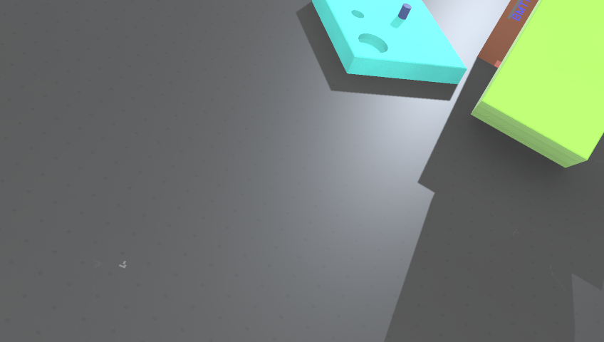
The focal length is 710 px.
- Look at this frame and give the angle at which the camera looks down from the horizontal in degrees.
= 40
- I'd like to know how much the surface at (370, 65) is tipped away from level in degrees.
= 90
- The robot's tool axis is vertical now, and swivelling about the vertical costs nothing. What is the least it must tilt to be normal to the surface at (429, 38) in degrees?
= 0
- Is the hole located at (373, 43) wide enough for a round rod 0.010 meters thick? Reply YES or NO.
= YES
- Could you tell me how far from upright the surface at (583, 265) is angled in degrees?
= 90
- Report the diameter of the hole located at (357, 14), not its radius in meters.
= 0.007
